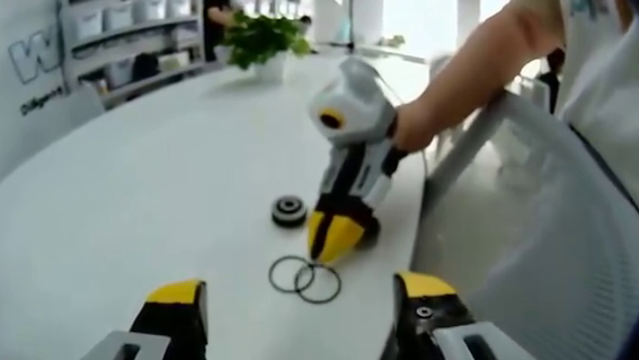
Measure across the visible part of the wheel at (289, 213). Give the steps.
Actual size ≈ 3.9 cm
Edges: (289, 195), (289, 227)
Apparent size = 227 − 195 = 32 px
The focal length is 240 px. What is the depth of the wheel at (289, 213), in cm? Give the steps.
Distance = focal length × actual size / apparent size = 240 × 3.9 / 32 = 29.2 cm
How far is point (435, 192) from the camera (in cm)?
32.4
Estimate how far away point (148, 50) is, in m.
2.103
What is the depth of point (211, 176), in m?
0.367
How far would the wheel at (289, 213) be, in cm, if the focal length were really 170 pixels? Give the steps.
Distance = focal length × actual size / apparent size = 170 × 3.9 / 32 = 20.7 cm
